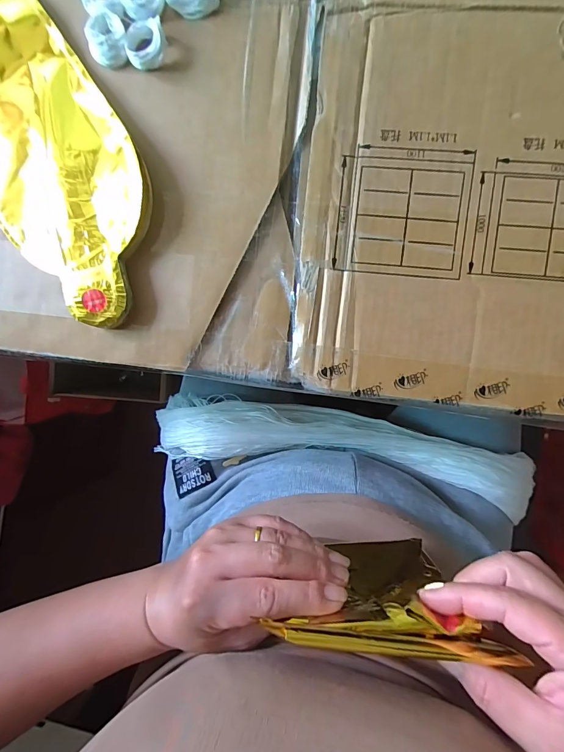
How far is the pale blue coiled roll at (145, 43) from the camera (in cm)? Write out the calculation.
Edges: (149, 18), (149, 71)
Physical size ≈ 3.5 cm
Apparent size = 71 - 18 = 53 px
Focal length ≈ 360 px
Distance from the camera = focal length * physical size / apparent size = 360 * 3.5 / 53 = 23.8 cm
